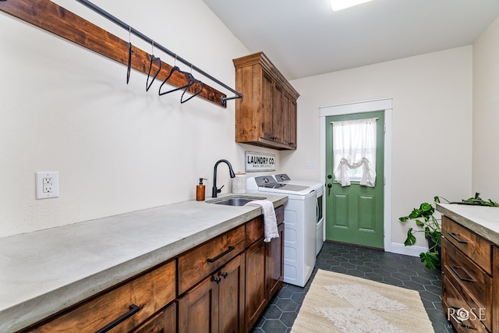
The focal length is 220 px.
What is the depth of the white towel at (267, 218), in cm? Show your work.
Edges: (256, 200), (277, 237)
Real span ≈ 31.6 cm
Apparent span = √((277 - 256)² + (237 - 200)²) = 43 px
Depth = focal length · real span / apparent span = 220 · 31.6 / 43 = 161.7 cm
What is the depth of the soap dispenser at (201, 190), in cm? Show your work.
Edges: (201, 177), (200, 201)
Real span ≈ 19.0 cm
Apparent span = √((201 - 200)² + (201 - 177)²) = 24 px
Depth = focal length · real span / apparent span = 220 · 19.0 / 24 = 174.2 cm
